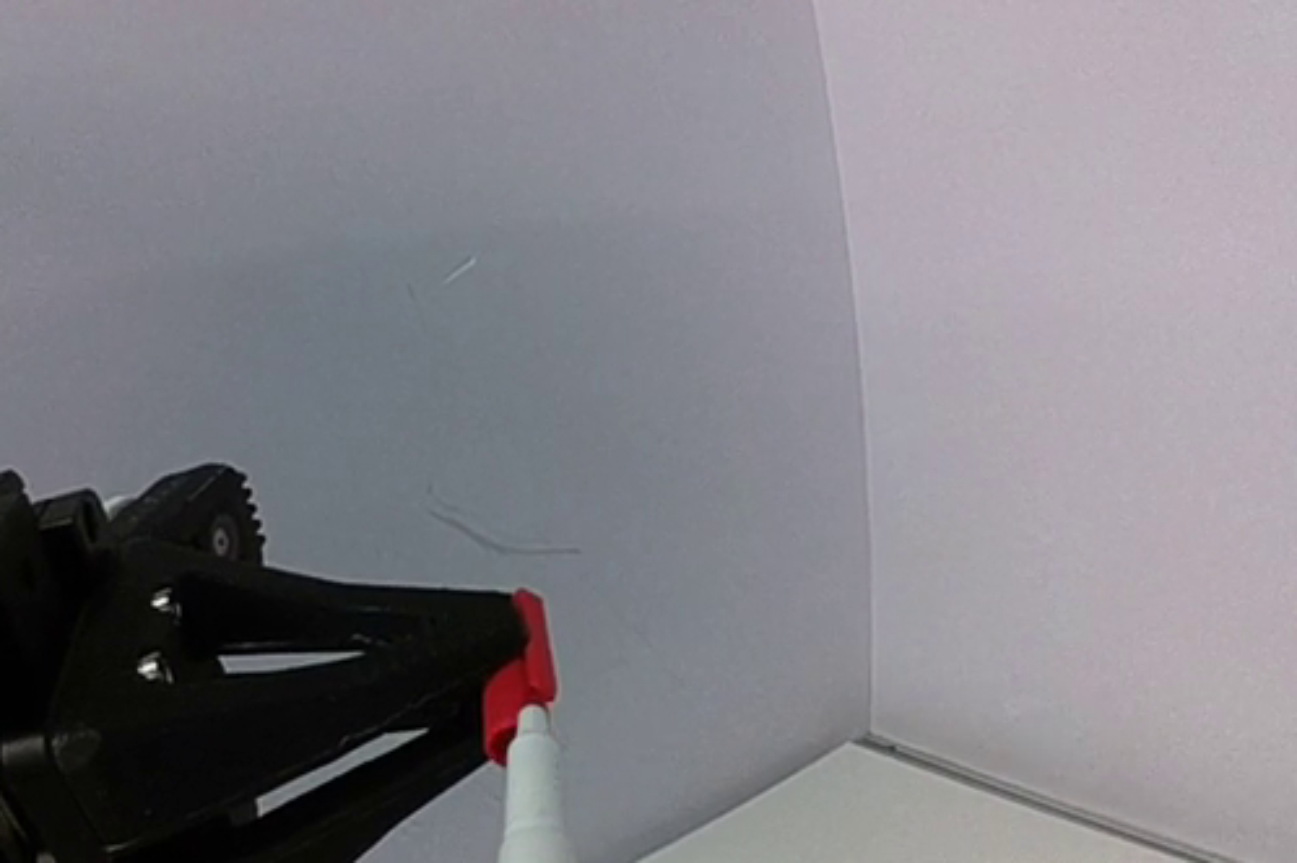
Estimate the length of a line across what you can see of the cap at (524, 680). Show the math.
Physical span ≈ 1.1 cm
Opposite edges: (495, 671), (557, 691)
Span in pixels = √((557 − 495)² + (691 − 671)²) = 65 px
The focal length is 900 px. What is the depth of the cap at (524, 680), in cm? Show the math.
Depth = focal length × physical span / span in pixels = 900 × 1.1 / 65 = 15.2 cm
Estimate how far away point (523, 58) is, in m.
0.56
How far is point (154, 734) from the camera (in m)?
0.12
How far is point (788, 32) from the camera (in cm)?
68.6
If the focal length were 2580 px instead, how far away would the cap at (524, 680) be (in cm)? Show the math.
Depth = focal length × physical span / span in pixels = 2580 × 1.1 / 65 = 43.7 cm
